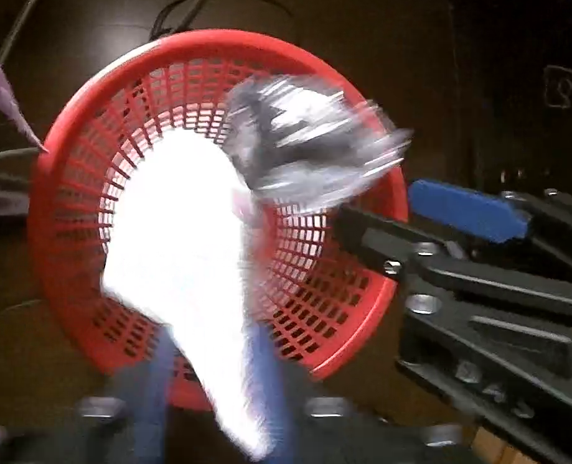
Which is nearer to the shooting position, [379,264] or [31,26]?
[379,264]

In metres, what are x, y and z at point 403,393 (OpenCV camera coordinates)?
(0.248, 0.318, 0.704)

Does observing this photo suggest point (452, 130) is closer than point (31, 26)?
No

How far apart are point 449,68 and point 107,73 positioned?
786 millimetres

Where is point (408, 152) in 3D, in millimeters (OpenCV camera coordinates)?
(241, -151, 710)

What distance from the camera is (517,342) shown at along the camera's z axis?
2.87 inches

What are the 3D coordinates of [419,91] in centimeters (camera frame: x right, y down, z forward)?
(28.4, -28.4, 72.1)

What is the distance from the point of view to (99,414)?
0.08 meters

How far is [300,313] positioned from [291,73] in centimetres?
15.3

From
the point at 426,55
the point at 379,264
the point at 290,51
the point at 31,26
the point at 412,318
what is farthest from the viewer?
the point at 426,55

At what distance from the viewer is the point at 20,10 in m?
0.50

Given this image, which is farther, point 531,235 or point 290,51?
point 290,51

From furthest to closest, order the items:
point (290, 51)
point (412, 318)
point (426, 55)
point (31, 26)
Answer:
point (426, 55) → point (31, 26) → point (290, 51) → point (412, 318)

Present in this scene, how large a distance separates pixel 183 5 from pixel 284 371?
68.7 centimetres

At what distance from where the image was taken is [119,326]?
205 mm

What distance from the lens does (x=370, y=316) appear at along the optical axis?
0.22m

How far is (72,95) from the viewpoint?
0.54m

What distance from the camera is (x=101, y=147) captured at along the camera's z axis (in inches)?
8.16

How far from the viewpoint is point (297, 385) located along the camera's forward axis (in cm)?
9.7

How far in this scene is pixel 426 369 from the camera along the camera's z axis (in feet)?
0.28

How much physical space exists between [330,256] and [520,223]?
0.14 meters

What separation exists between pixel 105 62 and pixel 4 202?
46.7 centimetres

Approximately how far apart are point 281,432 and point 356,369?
0.64 metres
